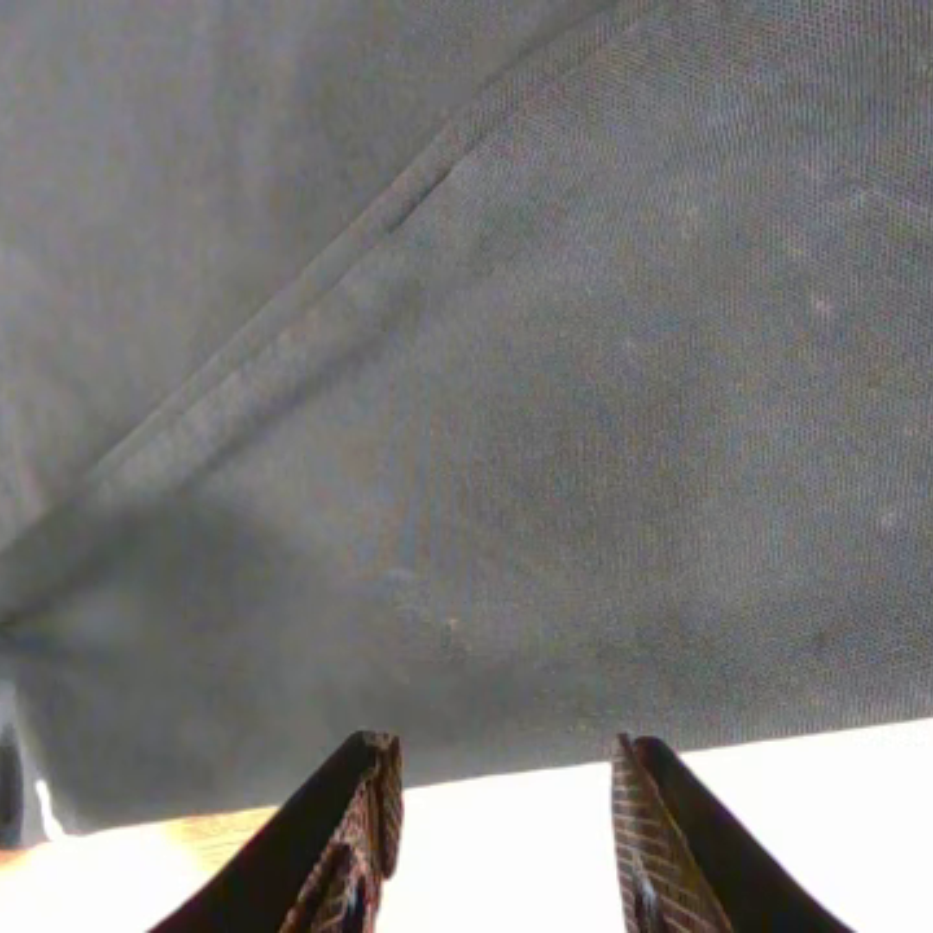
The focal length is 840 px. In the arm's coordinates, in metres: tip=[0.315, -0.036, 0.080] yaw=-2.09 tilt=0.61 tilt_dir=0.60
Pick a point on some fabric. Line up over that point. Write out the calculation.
Fabric: at (504, 379)
Going straight down, the gripper lands at: (749, 570)
Gap right in the image ≈ -0.060 m
Gap up in the image ≈ 0.036 m
Image right, in the arm's axes = (cos(yaw), sin(yaw)) = (cos(-2.09), sin(-2.09)) = (-0.496, -0.868)
Image up, in the arm's axes = (-sin(yaw), cos(yaw)) = (0.868, -0.496)
Move = gap right · image right + gap up · image up = -0.060 · (-0.496, -0.868) + 0.036 · (0.868, -0.496) = (0.061, 0.034) m
New position = tip + move = (0.315, -0.036) + (0.061, 0.034) = (0.376, -0.002) m
Distance to move = √(0.061² + 0.034²) = 0.070 m
Already lined up (within 0.02 m)? 0.070 ≥ 0.02, so no
